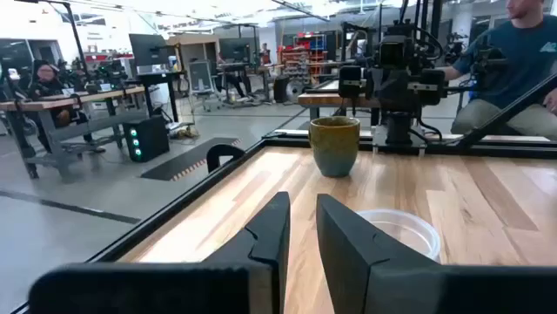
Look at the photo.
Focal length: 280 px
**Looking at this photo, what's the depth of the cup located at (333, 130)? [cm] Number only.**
63.0

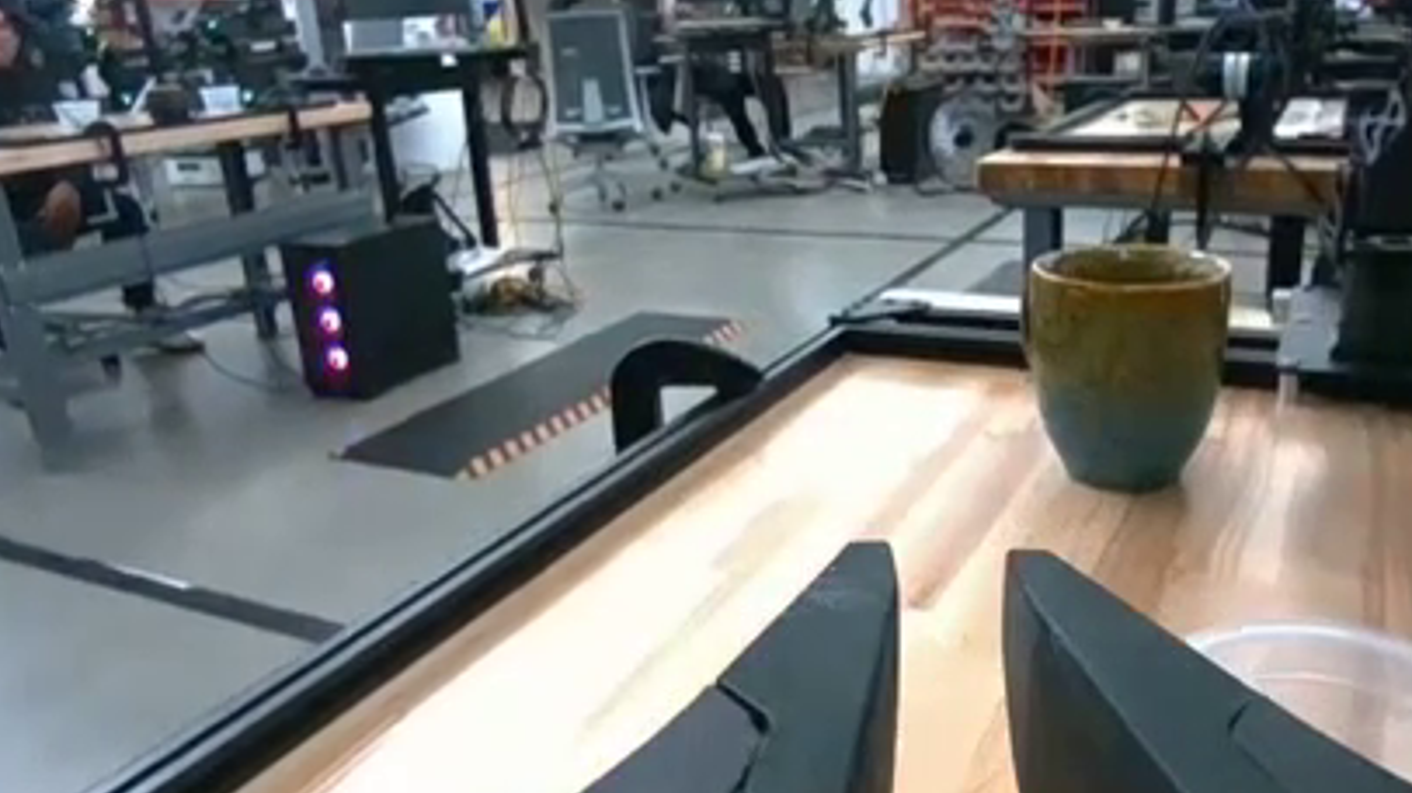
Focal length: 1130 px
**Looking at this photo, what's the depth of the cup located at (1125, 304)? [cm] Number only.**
62.7

